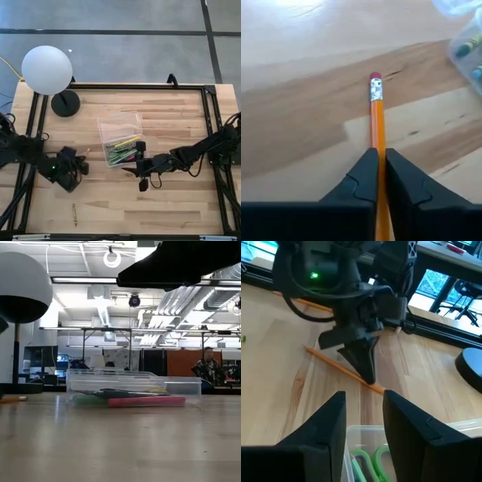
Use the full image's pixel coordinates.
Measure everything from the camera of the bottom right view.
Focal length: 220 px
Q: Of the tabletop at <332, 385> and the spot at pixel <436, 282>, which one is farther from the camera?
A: The spot at pixel <436, 282>
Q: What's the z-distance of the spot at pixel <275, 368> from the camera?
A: 312 millimetres
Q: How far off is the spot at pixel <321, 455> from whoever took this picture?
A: 47 millimetres
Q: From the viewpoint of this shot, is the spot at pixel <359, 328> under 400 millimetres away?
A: Yes
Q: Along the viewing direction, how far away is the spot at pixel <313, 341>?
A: 394 millimetres
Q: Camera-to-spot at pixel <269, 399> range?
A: 270 millimetres
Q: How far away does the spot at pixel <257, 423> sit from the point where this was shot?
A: 241 millimetres
